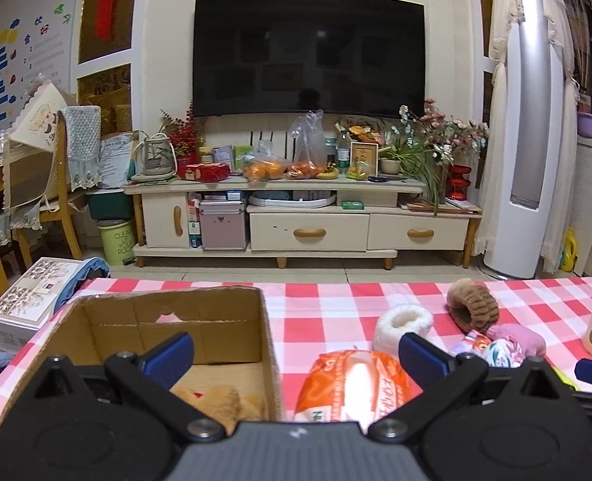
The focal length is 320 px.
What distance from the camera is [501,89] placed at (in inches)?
46.46

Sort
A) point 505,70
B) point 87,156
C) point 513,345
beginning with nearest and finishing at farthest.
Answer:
1. point 513,345
2. point 505,70
3. point 87,156

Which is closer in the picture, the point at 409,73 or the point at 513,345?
the point at 513,345

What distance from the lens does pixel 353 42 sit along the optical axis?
1351mm

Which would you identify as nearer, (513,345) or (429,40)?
(513,345)

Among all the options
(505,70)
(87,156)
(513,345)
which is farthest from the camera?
(87,156)

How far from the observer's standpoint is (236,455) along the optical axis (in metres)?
0.049

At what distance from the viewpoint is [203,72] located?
1.404 meters

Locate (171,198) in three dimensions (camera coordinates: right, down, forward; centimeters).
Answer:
(-57.8, -19.9, 139.3)

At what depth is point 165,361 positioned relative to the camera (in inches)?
4.23

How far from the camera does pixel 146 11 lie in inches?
51.24

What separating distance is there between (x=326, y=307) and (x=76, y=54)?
209.8cm

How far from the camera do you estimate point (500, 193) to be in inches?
51.61

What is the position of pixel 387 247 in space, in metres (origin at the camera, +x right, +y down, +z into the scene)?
(0.431, 0.031, 1.458)

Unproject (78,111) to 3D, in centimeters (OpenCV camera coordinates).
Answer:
(-105.3, -64.8, 118.1)

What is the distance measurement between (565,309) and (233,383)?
58.4cm

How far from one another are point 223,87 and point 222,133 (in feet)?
0.823

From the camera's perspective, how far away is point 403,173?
1498 millimetres

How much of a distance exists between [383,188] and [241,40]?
1.024 meters

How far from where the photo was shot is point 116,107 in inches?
60.99

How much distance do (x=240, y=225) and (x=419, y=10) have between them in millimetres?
1479

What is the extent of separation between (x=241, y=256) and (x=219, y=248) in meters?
0.111

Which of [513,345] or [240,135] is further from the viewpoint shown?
[240,135]
